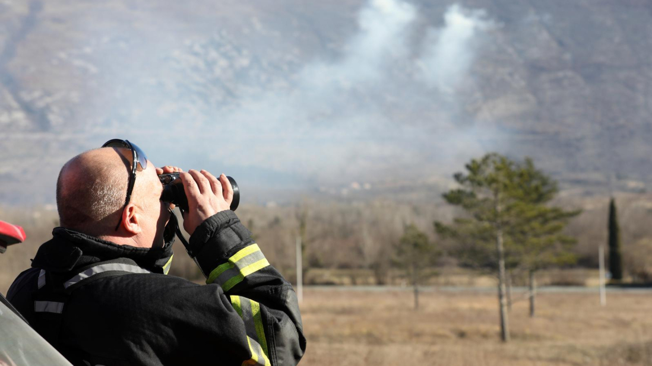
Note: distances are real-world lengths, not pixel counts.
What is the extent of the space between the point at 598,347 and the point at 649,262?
157 feet

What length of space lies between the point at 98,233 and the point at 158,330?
1.34 ft

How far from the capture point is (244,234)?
2.16m

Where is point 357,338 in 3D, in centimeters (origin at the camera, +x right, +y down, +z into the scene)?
(156, 778, 3278)

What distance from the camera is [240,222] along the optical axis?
7.13 ft

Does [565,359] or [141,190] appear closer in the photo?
[141,190]

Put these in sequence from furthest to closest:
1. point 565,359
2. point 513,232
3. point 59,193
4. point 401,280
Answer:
point 401,280, point 513,232, point 565,359, point 59,193

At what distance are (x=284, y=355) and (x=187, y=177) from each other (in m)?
0.66

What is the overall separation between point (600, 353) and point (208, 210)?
27390 millimetres

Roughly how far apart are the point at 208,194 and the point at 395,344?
97.4 feet

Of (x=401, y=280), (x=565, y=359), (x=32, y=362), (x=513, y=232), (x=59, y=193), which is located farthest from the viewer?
(x=401, y=280)

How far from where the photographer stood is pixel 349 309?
4553 centimetres

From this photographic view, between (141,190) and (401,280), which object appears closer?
(141,190)

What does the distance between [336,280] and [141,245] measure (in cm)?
7013

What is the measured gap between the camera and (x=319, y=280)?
71.2 meters

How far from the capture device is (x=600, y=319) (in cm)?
4075

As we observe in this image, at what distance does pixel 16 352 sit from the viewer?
1.54 metres

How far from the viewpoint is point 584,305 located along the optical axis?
163 ft

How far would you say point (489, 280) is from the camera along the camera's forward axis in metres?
70.2

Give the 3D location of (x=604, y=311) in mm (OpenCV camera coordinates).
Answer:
(19332, 8894, 45469)

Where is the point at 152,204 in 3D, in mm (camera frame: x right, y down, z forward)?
(-586, 72, 2211)

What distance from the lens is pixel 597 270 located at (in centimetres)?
7762

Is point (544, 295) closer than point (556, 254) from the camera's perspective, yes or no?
No
